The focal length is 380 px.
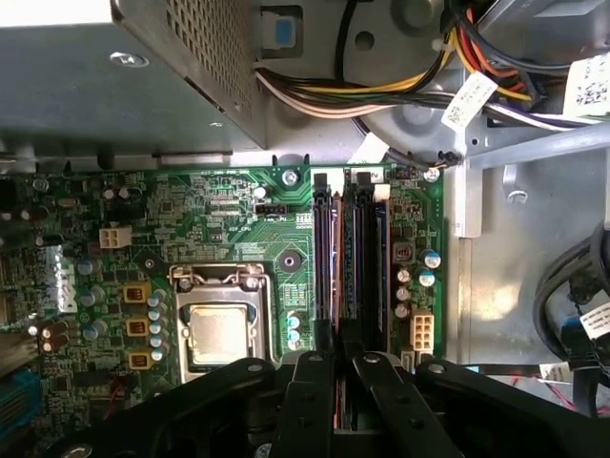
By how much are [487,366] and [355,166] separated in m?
0.12

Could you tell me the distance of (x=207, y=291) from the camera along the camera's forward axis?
198 millimetres

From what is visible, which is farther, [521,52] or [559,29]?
[521,52]

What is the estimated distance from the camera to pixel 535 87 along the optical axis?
168 mm

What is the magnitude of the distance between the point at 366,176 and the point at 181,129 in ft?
0.29

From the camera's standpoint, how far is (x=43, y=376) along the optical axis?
210 mm

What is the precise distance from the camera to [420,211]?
195 mm

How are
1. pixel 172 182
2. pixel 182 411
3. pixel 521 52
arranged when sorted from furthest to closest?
pixel 172 182
pixel 521 52
pixel 182 411

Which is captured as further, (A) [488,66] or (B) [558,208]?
(B) [558,208]

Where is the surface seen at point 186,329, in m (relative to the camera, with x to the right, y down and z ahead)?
(-0.063, 0.051, 0.199)

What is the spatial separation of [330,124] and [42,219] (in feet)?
0.53

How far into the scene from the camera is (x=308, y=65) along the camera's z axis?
197 mm

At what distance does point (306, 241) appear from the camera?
19.7 centimetres

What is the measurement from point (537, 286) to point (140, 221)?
0.732 feet

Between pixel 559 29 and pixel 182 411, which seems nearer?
pixel 182 411

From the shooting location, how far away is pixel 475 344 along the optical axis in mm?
218

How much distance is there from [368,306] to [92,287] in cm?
14.7

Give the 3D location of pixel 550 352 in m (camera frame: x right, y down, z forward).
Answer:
(0.141, 0.069, 0.214)

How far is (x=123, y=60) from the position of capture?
66 millimetres

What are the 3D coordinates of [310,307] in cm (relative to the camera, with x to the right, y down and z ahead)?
(0.2, 3.9, 19.7)

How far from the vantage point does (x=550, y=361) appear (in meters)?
0.21

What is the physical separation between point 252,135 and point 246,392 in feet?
0.34

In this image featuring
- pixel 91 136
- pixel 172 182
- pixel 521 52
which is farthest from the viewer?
pixel 172 182
